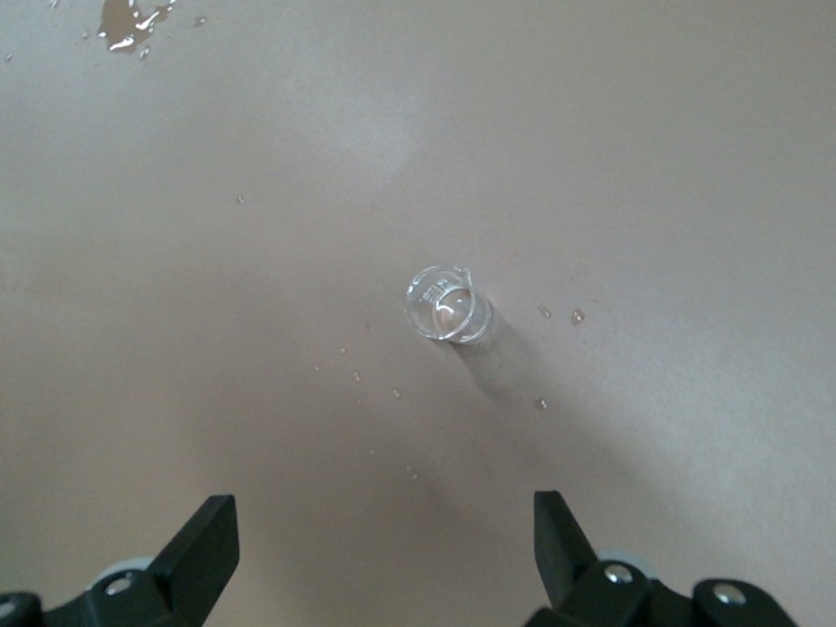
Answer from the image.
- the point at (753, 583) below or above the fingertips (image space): below
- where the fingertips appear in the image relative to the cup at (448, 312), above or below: below
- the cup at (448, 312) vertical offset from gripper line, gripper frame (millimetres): up: 34
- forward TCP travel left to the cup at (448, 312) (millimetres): 239
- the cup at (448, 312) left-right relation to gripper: right
